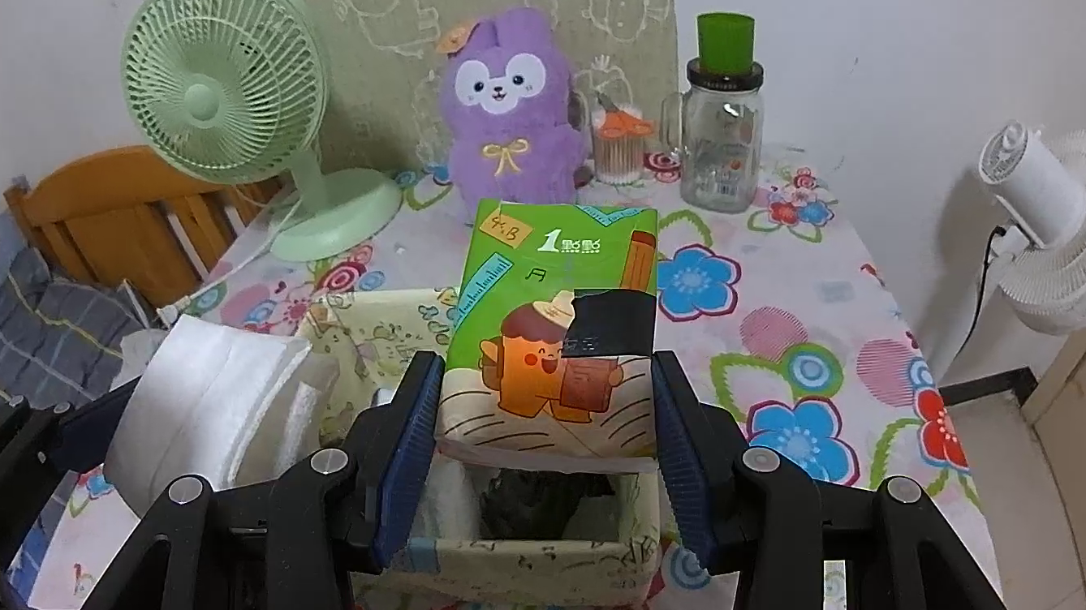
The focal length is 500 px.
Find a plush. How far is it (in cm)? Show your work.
Position in the image: (505, 90)
Endpoints: (444, 120), (568, 101)
Size in pixels = √((568 − 444)² + (120 − 101)²) = 125 px
Actual size ≈ 12.5 cm
Depth = focal length × actual size / size in pixels = 500 × 12.5 / 125 = 50.0 cm
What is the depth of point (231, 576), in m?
0.057
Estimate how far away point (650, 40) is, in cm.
51.0
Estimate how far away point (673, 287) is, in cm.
39.5
